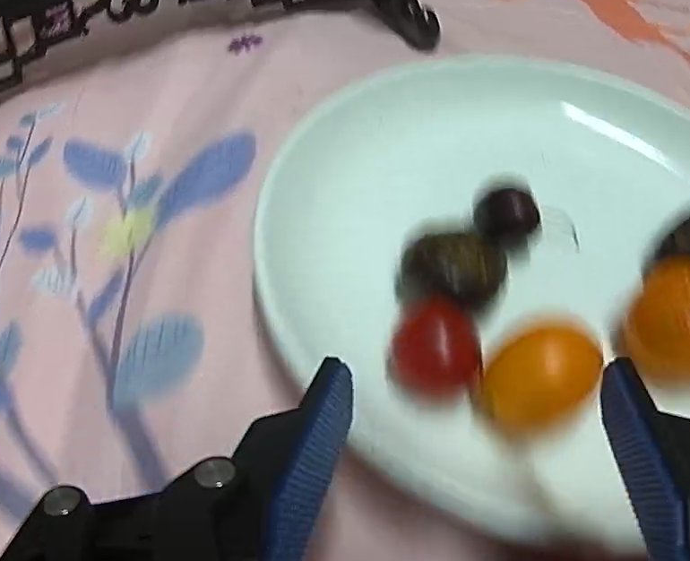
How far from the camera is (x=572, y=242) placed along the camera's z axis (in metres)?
0.232

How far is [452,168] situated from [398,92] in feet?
0.155

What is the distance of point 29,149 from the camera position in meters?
0.277

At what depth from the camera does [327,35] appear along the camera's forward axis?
35.7 centimetres

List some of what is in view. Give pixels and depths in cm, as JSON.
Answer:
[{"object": "white plate", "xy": [475, 125], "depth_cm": 27.4}, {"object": "dark carved stand", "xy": [143, 8], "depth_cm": 31.6}, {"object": "small dark plum", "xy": [506, 211], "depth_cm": 21.1}, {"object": "red tomato", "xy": [436, 344], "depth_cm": 16.9}]

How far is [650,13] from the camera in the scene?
41.1cm

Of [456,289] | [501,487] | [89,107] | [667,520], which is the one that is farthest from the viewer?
[89,107]

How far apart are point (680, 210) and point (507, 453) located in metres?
0.167

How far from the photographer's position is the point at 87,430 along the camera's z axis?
181 mm

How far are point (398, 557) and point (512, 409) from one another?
6.0 centimetres

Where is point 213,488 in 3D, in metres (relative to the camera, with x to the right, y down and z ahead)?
(-0.021, 0.032, 0.079)

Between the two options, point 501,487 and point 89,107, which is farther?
point 89,107

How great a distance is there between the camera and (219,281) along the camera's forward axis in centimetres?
22.1

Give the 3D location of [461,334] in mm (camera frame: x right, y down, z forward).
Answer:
(36, 17, 171)

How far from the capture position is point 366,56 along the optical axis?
342 millimetres

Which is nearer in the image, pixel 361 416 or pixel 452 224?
pixel 361 416

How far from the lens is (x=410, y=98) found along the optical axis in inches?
10.52

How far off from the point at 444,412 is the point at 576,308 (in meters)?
0.075
